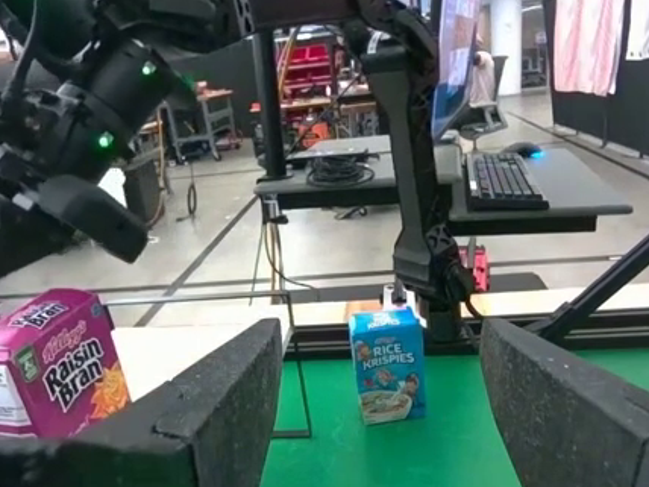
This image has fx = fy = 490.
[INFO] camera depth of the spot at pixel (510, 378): 0.089m
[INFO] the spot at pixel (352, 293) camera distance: 2.700m
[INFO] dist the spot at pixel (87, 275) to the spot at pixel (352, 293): 1.896m
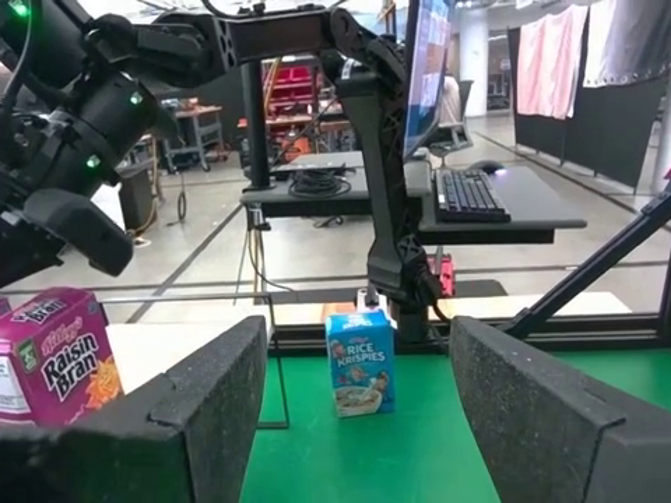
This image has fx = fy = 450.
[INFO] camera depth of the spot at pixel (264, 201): 1.089m
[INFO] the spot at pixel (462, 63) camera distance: 5.093m
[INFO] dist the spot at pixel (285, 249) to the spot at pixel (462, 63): 3.182m
